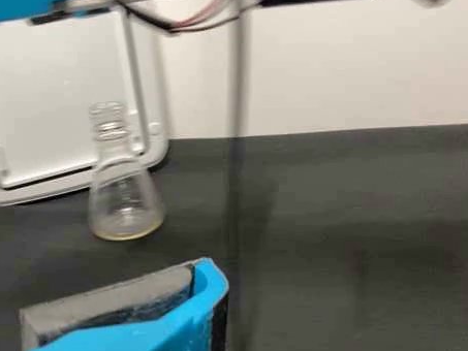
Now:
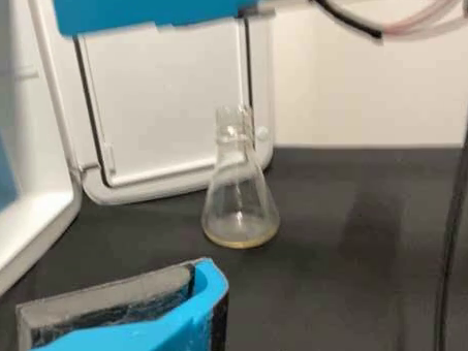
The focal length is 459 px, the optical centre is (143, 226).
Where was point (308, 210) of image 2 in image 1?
[195, 200]
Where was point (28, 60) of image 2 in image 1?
out of view
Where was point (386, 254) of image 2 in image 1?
[257, 237]
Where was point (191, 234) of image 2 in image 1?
[83, 231]
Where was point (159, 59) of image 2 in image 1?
[42, 56]
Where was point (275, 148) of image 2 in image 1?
[170, 141]
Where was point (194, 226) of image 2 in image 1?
[87, 223]
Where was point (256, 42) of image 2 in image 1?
[139, 39]
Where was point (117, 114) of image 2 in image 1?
[3, 113]
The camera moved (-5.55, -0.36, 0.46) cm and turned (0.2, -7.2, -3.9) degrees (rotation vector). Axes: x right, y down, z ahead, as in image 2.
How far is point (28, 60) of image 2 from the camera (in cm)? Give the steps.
In image 1: out of view, so can't triangulate
Depth ≈ 53.6 cm
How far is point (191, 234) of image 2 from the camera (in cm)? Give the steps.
In image 1: (83, 231)
Lens distortion: small
Without the rotation = (83, 231) rotated by (-0.2, 7.2, 3.9) degrees = (141, 230)
Shift in x = 141 - 191 = -50 px
Pixels from centre = 141 - 143 = -2 px
Depth = (focal length * move right - pixels from centre * move ahead) / shift = (459 * (-5.55) - (-2) * 0.46) / (-50) = (-2547.45 - (-0.92)) / (-50) = -2546.53 / (-50) = 50.9 cm
